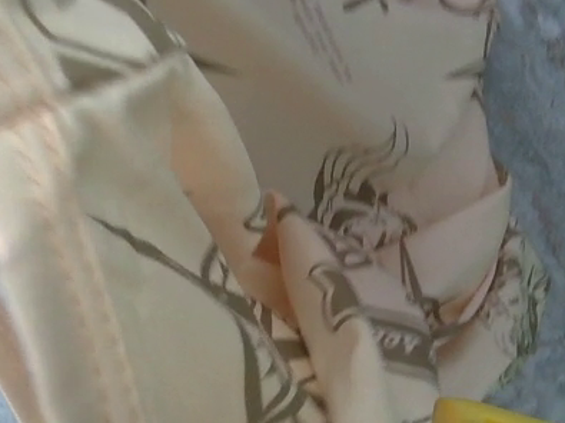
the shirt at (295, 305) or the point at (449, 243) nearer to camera The shirt at (295, 305).
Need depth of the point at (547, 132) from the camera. About 30.6 centimeters.
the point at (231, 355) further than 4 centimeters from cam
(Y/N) Y.
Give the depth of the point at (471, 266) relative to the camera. About 25.5 centimeters.
